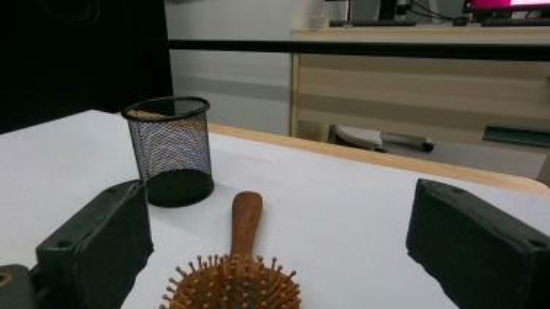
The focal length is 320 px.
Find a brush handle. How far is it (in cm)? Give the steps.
Position in the image: (247, 204)
Edge pixels: (232, 223), (256, 224)
Size in pixels = √((256 − 232)² + (224 − 223)²) = 24 px
Real size ≈ 2.2 cm
Depth = focal length × real size ÷ size in pixels = 320 × 2.2 ÷ 24 = 29.3 cm
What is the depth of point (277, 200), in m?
0.34
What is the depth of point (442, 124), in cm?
128.7
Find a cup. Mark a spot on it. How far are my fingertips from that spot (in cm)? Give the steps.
Where the fingertips would meet: pixel (275, 193), depth ≈ 11.2 cm
Cup: pixel (168, 124), depth ≈ 29.8 cm
Forward = object depth − fingertip depth = 29.8 − 11.2 = 18.6 cm
Right of the fingertips ≈ -8.5 cm
Down from the fingertips ≈ -5.3 cm
Distance = √(forward² + right² + down²) = √(18.6² + (-8.5)² + (-5.3)²) = 21.1 cm
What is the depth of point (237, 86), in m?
1.68
